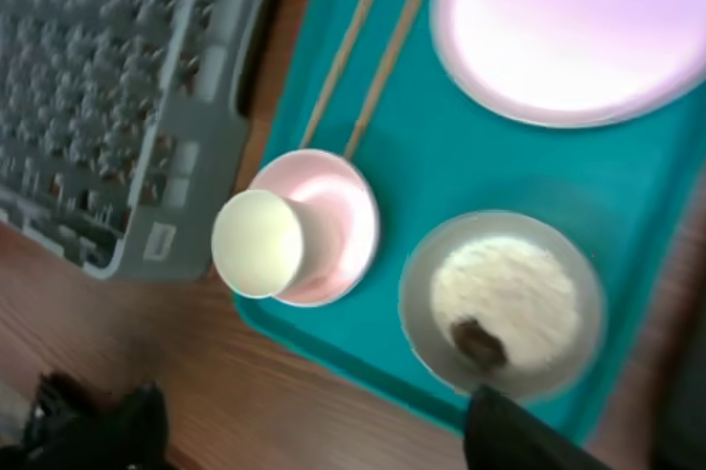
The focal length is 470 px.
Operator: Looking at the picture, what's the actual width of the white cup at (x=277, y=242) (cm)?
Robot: About 9.0 cm.
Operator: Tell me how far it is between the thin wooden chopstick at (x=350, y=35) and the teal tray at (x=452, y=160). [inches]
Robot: About 5.5 in.
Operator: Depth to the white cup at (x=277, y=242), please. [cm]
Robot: About 31.9 cm.
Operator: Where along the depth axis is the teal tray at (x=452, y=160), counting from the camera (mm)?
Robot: About 349 mm.
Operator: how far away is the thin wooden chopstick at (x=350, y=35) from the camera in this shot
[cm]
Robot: About 38.9 cm.
